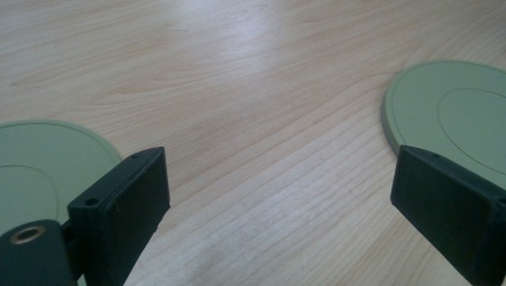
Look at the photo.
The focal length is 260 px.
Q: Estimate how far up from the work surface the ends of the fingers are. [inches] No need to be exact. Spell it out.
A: Two inches.
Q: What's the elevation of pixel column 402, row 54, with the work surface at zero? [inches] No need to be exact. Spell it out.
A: Zero inches.
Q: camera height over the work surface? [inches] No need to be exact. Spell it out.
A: Six inches.
